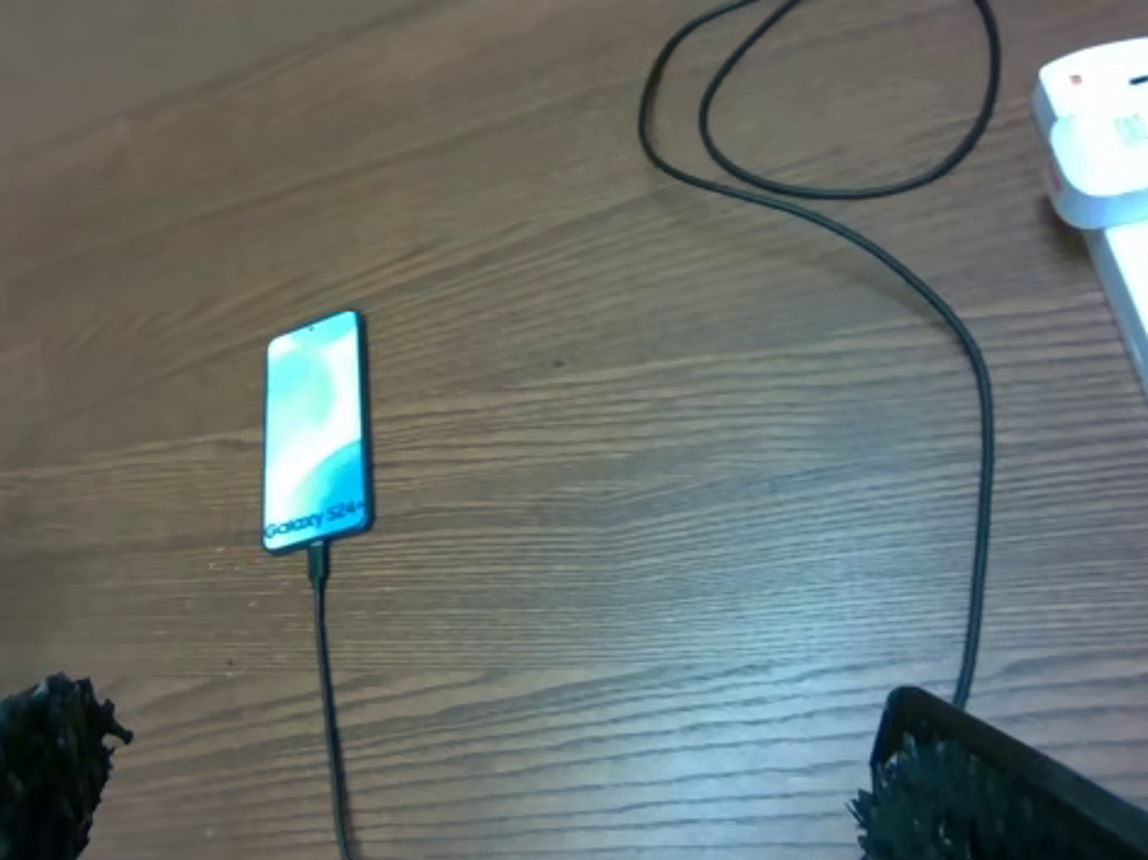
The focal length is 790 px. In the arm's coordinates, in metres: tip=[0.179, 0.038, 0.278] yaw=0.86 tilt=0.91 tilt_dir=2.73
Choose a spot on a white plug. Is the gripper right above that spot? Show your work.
White plug: at (1132, 166)
Spot straight below the gripper: (739, 776)
Error right in the image ≈ 0.192 m
Error up in the image ≈ 0.230 m
Image right, in the arm's axes = (cos(yaw), sin(yaw)) = (cos(0.86), sin(0.86)) = (0.652, 0.758)
Image up, in the arm's axes = (-sin(yaw), cos(yaw)) = (-0.758, 0.652)
Move = error right × image right + error up × image up = 0.192 × (0.652, 0.758) + 0.230 × (-0.758, 0.652) = (-0.049, 0.295) m
Goal = tip + move = (0.179, 0.038) + (-0.049, 0.295) = (0.130, 0.333) m
Distance to move = √((-0.049)² + 0.295²) = 0.299 m
Lined up (within 0.02 m)? 0.299 ≥ 0.02, so no
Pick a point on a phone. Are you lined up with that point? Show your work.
Phone: at (315, 378)
Spot straight below the gripper: (739, 776)
Error right in the image ≈ -0.239 m
Error up in the image ≈ 0.240 m
Image right, in the arm's axes = (cos(yaw), sin(yaw)) = (cos(0.86), sin(0.86)) = (0.652, 0.758)
Image up, in the arm's axes = (-sin(yaw), cos(yaw)) = (-0.758, 0.652)
Move = error right × image right + error up × image up = -0.239 × (0.652, 0.758) + 0.240 × (-0.758, 0.652) = (-0.338, -0.025) m
Goal = tip + move = (0.179, 0.038) + (-0.338, -0.025) = (-0.159, 0.013) m
Distance to move = √((-0.338)² + (-0.025)²) = 0.339 m
Lined up (within 0.02 m)? 0.339 ≥ 0.02, so no
